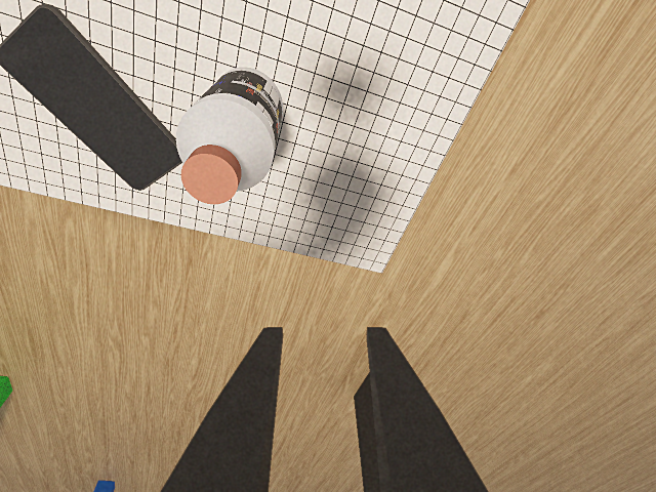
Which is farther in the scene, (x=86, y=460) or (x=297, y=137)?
(x=86, y=460)

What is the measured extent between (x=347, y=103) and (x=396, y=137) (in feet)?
0.185

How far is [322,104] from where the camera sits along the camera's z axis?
0.313m

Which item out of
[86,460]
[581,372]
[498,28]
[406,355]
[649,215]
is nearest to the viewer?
[498,28]

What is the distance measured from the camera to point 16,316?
4.524 ft

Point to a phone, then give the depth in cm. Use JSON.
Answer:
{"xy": [88, 96], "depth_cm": 29.4}

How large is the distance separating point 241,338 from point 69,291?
0.663 metres

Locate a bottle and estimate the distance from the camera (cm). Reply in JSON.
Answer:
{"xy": [230, 135], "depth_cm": 20.2}

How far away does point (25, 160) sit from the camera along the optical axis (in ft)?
1.088

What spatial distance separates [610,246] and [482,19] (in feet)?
4.509

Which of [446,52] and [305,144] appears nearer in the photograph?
[446,52]

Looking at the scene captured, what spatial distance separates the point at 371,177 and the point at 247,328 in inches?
49.25

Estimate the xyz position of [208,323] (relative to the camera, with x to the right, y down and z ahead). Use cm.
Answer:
(-48.8, 31.6, 144.8)

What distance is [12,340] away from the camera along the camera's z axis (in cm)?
146.1

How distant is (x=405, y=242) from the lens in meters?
1.245

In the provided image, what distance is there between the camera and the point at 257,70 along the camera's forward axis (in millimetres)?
294

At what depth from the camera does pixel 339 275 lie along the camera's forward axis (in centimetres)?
132.3

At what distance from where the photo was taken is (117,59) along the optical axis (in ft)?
0.939

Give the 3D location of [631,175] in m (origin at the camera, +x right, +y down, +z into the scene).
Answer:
(0.966, -0.223, 1.126)
